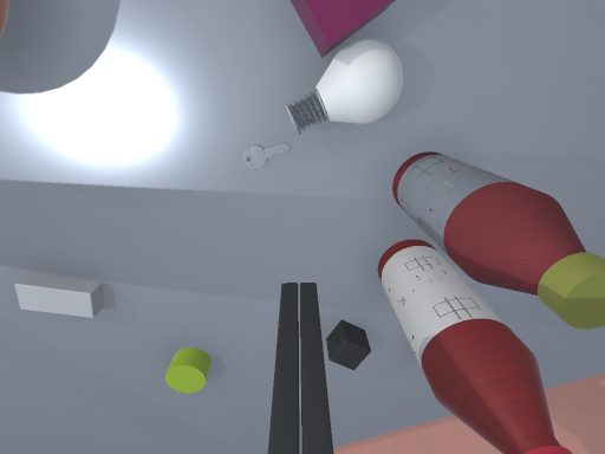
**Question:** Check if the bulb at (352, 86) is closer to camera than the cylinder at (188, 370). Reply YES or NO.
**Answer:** YES

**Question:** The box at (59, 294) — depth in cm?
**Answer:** Approx. 29.2cm

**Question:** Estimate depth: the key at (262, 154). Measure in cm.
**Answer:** Approx. 25.7cm

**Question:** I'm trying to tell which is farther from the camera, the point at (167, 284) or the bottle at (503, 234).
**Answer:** The point at (167, 284)

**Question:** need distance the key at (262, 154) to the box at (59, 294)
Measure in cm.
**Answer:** Approx. 25.1cm

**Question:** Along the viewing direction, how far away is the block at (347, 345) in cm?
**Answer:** Approx. 31.2cm

